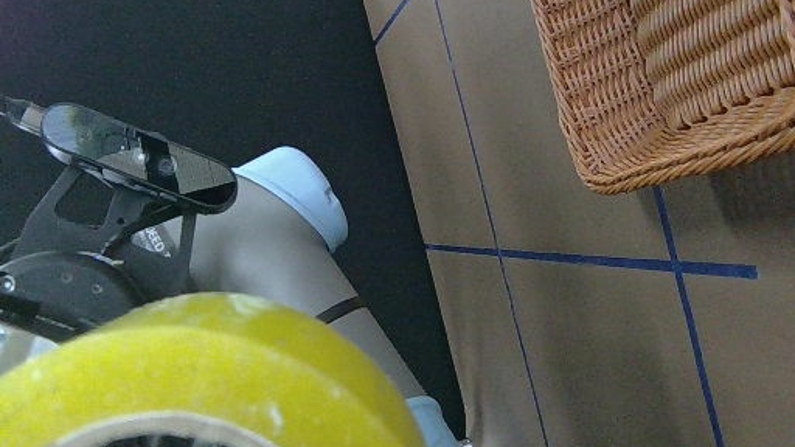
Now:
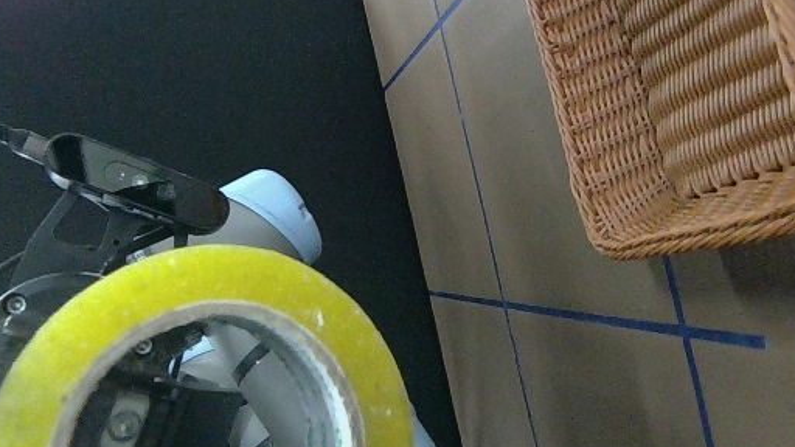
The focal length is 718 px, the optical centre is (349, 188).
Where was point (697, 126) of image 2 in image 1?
[687, 54]
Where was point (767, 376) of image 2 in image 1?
[759, 305]
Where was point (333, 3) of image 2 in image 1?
out of view
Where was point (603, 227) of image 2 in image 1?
[592, 162]
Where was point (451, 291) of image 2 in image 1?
[446, 242]
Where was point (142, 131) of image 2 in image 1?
[131, 92]
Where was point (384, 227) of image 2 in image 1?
[379, 182]
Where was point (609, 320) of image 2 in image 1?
[602, 261]
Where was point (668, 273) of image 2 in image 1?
[660, 209]
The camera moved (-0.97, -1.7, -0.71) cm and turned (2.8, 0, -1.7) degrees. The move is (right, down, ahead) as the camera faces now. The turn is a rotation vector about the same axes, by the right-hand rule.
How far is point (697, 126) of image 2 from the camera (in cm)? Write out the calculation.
In image 1: (687, 54)
Lens distortion: small
Corrected for the turn = (687, 54) rotated by (-2.8, 0, 1.7) degrees = (688, 100)
Disparity in y = 100 - 126 = -26 px
Pixels from centre = 100 - 188 = -88 px
Depth = (focal length * move down - pixels from centre * move ahead) / disparity = (718 * (-1.7) - (-88) * (-0.71)) / (-26) = (-1220.6 - 62.48) / (-26) = -1283.08 / (-26) = 49.3 cm
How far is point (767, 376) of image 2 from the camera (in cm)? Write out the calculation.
In image 1: (759, 305)
Lens distortion: small
Corrected for the turn = (759, 305) rotated by (-2.8, 0, 1.7) degrees = (759, 354)
Disparity in y = 354 - 376 = -22 px
Pixels from centre = 354 - 188 = 166 px
Depth = (focal length * move down - pixels from centre * move ahead) / disparity = (718 * (-1.7) - 166 * (-0.71)) / (-22) = (-1220.6 - (-117.86)) / (-22) = -1102.74 / (-22) = 50.1 cm
